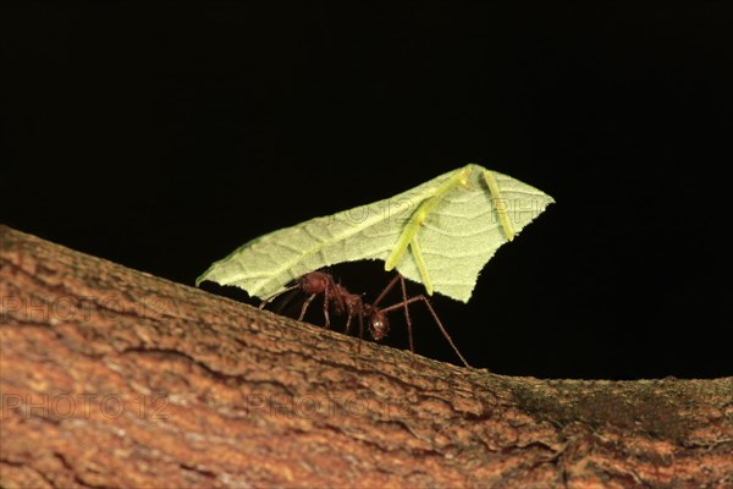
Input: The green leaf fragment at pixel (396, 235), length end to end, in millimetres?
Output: 22 millimeters
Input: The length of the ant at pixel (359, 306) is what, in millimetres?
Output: 16 millimeters
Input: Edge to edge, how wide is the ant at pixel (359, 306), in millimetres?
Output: 6 millimeters
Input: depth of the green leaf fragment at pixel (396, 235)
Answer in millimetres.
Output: 80 millimeters
